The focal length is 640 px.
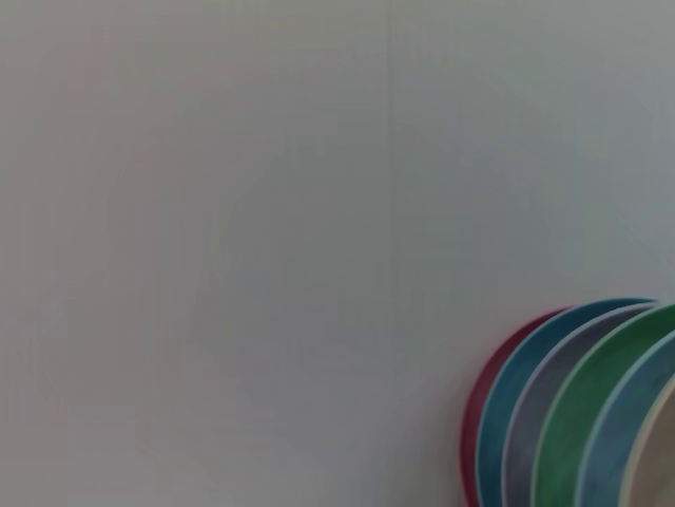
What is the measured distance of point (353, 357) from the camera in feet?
1.218

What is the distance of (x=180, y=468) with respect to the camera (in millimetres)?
360

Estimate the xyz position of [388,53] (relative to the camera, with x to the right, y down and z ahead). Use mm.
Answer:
(34, -120, 383)

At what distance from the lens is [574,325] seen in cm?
33.6

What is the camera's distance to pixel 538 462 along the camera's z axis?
0.299 m

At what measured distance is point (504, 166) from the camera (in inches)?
15.16

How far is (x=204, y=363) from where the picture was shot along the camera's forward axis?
36.5 cm

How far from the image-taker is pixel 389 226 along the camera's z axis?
0.377 meters

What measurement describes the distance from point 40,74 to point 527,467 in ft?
1.095

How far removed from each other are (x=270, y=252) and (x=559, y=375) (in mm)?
168

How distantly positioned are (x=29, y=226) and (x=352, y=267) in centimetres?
18.4

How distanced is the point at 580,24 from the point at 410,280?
18.7 cm

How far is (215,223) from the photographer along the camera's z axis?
37.1cm

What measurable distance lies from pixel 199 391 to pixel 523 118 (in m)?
0.248

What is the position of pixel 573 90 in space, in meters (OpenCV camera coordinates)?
(0.146, -0.100, 0.391)

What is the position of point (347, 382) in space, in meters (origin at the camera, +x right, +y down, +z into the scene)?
(0.010, 0.073, 0.370)

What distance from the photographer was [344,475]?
1.202 feet

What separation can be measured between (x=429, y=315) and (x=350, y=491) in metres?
0.110
